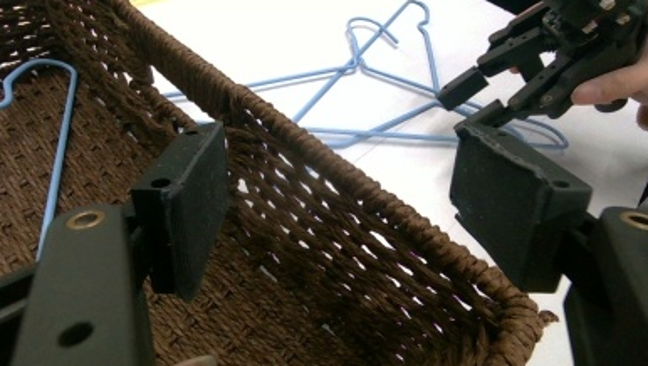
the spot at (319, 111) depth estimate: 33 cm
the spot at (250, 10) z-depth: 42 cm
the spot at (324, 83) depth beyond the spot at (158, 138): 12 cm
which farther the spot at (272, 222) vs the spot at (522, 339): The spot at (272, 222)
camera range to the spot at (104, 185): 24 cm
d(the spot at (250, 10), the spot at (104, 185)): 28 cm
